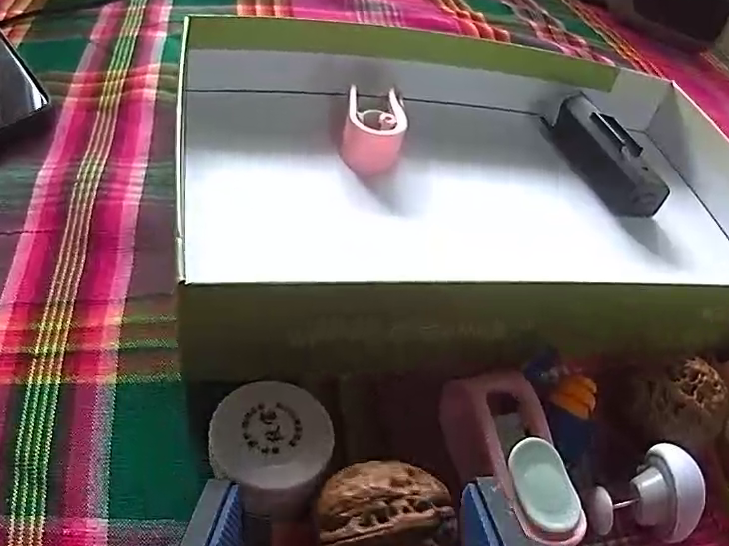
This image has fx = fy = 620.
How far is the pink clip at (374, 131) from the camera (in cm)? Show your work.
Real size ≈ 2.1 cm
Edges: (343, 127), (403, 135)
Size in pixels = √((403 - 343)² + (135 - 127)²) = 61 px
Depth = focal length × real size / size in pixels = 620 × 2.1 / 61 = 21.3 cm
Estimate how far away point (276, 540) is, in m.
0.13
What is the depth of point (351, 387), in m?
0.16
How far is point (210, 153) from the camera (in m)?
0.21
